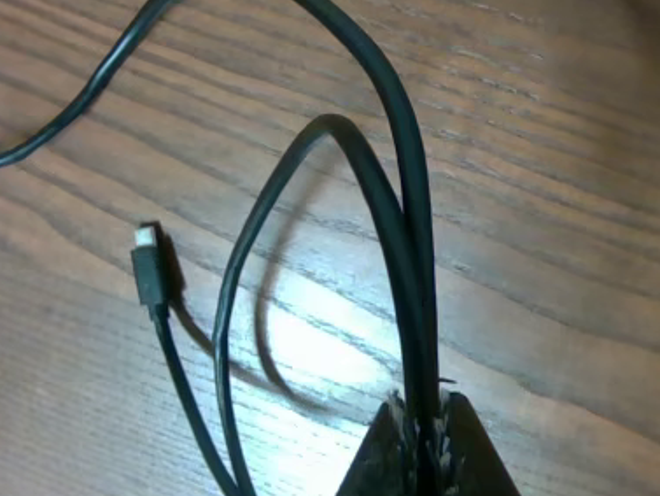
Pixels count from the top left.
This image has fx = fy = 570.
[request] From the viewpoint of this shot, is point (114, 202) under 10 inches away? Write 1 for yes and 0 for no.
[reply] 1
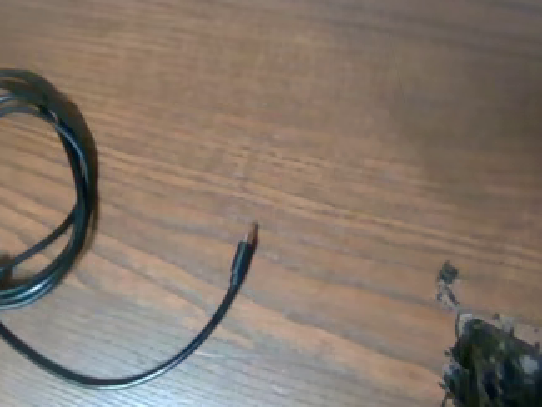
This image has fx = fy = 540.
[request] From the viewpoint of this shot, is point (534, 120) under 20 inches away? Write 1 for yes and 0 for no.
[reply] 1
